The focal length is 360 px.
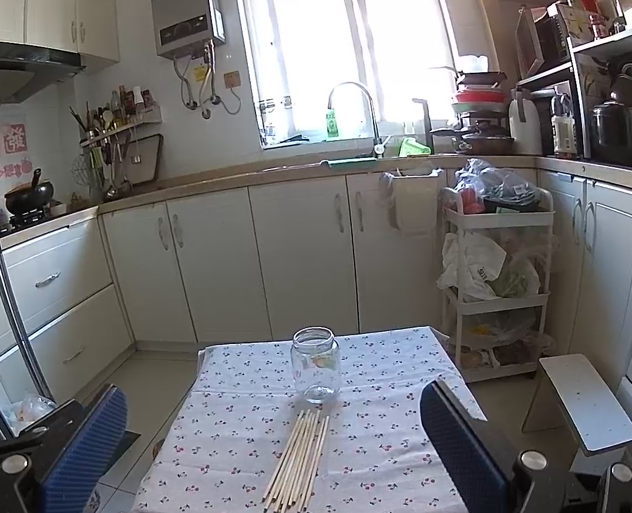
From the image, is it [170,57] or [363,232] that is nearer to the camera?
[363,232]

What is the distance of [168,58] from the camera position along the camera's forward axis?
65.64 inches

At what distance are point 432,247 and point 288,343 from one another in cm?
74.5

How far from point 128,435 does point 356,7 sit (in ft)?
7.495

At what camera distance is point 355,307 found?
143.7cm

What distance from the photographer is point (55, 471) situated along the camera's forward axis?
2.19 inches

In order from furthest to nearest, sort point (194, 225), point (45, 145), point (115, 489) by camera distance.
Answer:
point (45, 145), point (194, 225), point (115, 489)

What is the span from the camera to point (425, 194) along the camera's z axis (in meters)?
1.142

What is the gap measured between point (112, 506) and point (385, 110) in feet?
6.799

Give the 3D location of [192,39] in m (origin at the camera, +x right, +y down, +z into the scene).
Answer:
(-0.590, -1.138, 1.540)

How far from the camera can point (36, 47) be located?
1.022m

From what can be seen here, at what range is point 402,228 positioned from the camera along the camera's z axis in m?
1.209

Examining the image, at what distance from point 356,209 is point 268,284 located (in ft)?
1.537

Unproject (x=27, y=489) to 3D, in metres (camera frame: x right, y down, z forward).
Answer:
(-0.062, 0.050, 0.047)

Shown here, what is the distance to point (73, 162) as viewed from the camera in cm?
177.7

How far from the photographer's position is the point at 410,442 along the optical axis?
0.470m

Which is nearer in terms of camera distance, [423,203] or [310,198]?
[423,203]

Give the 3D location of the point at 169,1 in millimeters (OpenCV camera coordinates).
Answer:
(-726, -1403, 1471)

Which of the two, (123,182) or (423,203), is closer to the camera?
(423,203)

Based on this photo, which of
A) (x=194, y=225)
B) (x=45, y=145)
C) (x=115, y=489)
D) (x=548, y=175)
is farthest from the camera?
(x=45, y=145)

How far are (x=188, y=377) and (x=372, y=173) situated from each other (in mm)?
1125

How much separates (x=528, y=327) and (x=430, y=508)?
103.7cm

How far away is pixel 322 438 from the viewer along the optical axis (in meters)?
0.502
